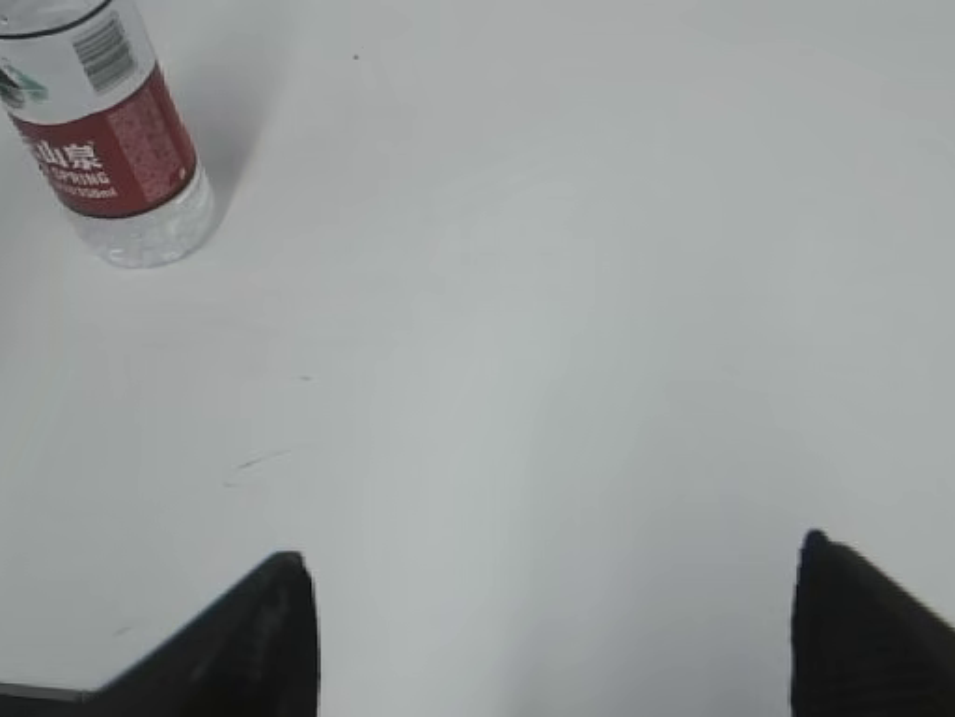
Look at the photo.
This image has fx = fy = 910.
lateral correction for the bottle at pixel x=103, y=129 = left
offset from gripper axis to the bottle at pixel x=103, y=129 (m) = left by 0.171, then up by 0.025
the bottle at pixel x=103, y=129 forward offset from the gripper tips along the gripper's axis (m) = 0.279
